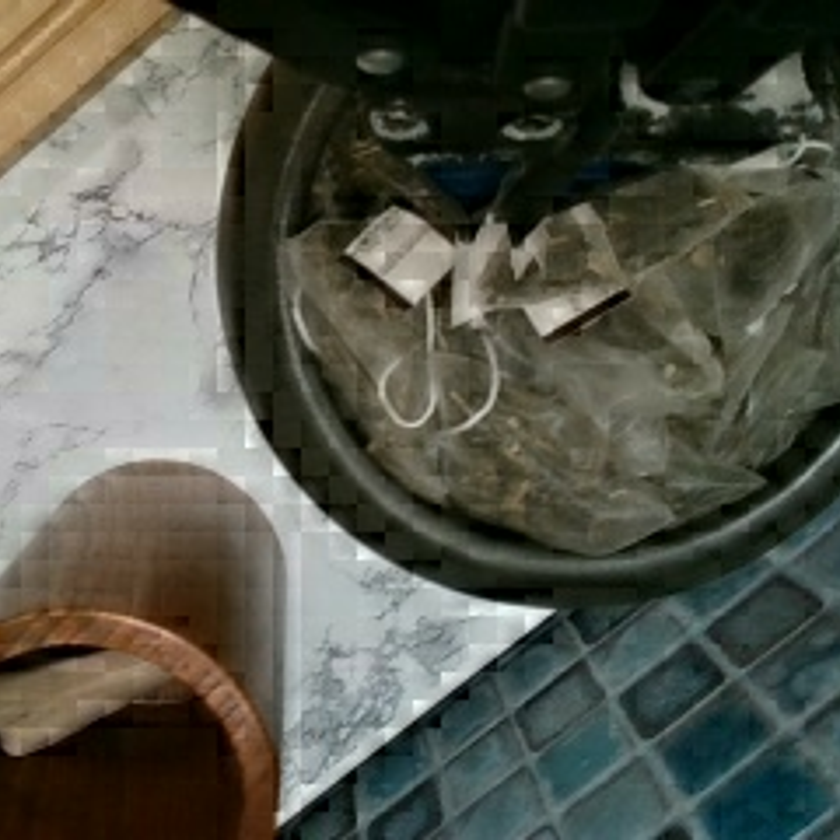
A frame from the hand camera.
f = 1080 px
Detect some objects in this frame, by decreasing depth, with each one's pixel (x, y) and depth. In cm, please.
1. tea bag: [533, 467], 22.8 cm
2. tea bag: [365, 344], 22.3 cm
3. tea bag: [656, 218], 21.1 cm

